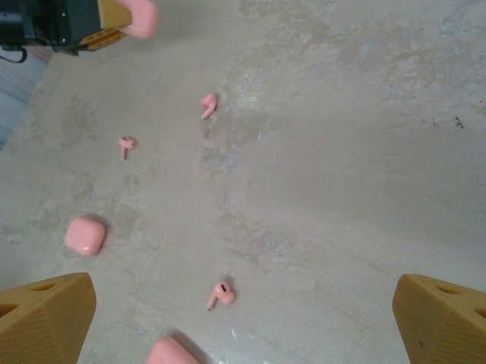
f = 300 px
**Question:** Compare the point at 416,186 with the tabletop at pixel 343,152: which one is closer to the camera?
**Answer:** the point at 416,186

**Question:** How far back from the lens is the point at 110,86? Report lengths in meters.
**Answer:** 0.504 m

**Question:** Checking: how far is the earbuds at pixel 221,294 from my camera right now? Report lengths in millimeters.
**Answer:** 279 mm

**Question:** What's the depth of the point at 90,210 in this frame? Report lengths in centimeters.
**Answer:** 41.9 cm

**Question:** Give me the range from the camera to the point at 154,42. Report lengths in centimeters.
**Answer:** 49.0 cm

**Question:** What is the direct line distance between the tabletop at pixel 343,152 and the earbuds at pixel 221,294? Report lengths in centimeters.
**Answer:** 17.6 cm

